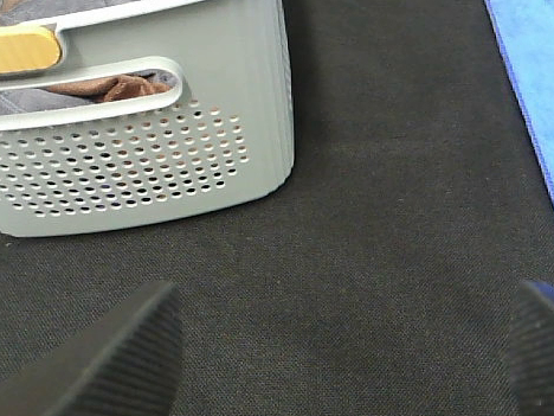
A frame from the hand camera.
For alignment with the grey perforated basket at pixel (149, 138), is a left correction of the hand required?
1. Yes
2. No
1.
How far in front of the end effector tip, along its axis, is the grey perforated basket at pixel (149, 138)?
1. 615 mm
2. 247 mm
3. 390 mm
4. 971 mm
2.
